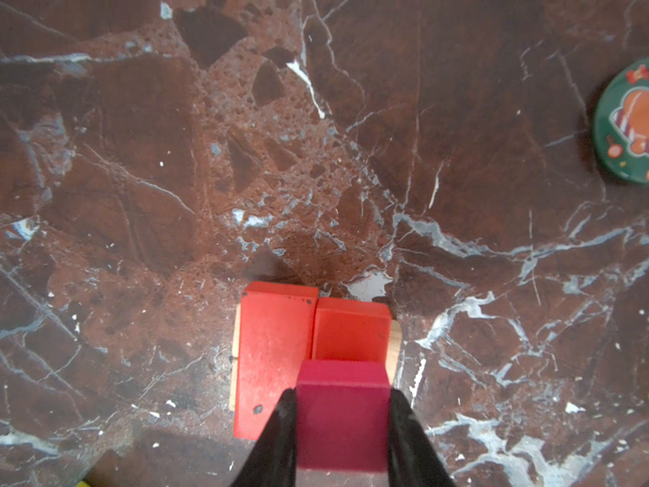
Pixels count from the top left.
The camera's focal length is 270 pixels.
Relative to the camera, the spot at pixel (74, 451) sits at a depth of 159 millimeters.
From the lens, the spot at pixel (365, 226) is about 131 millimeters away.
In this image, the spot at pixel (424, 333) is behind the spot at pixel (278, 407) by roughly 51 millimeters.
